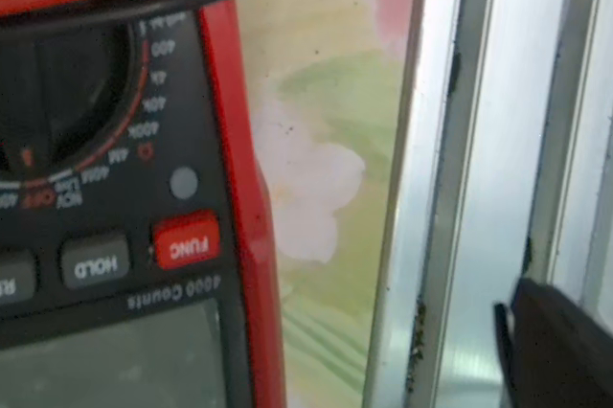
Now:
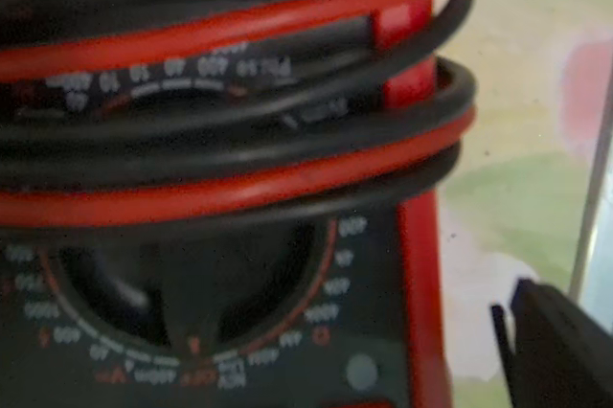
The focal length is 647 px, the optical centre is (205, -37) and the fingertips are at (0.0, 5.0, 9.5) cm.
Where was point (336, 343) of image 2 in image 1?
[159, 158]
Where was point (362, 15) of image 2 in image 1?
out of view
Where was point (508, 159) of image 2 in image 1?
[334, 56]
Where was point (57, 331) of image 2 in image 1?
out of view
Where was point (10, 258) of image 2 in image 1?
out of view
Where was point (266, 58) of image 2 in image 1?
out of view
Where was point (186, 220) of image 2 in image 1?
[3, 21]
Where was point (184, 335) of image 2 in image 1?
[17, 148]
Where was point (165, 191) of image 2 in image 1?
out of view
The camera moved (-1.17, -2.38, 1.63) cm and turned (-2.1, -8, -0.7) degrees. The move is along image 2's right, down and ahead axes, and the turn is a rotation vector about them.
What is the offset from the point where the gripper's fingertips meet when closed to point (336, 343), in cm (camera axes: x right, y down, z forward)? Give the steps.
Same point in image 1: (159, 158)
Lens distortion: small
Without the rotation = (159, 158) rotated by (2.1, 8, 0.7) degrees = (247, 132)
Parallax in y = 132 − 343 = -211 px
Pixels from centre = 132 − (-37) = 169 px
Depth = (focal length × move down − pixels from centre × move ahead) / parallax = (647 × (-2.38) − 169 × 1.63) / (-211) = (-1539.86 − 275.47) / (-211) = -1815.33 / (-211) = 8.6 cm
Right of the camera ≈ 1.8 cm
Down from the camera ≈ 4.8 cm
Offset = (right, down, depth) − fingertips = (1.8, 4.8, 8.6) − (0.0, 5.0, 9.5) = (1.8, -0.2, -0.9) cm
Between the fingers? yes
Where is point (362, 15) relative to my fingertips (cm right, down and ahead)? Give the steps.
Same point in image 1: out of view, so can't triangulate
Depth by eye ≈ 8.0 cm
Right of the camera = (x − centre x) × depth / focal length = (362 − 205) × 8.0 / 647 = 1.9 cm
Down from the camera = (y − centre y) × depth / focal length = (15 − (-37)) × 8.0 / 647 = 0.6 cm
Offset = (right, down, depth) − fingertips = (1.9, 0.6, 8.0) − (0.0, 5.0, 9.5) = (1.9, -4.4, -1.5) cm
Between the fingers? no
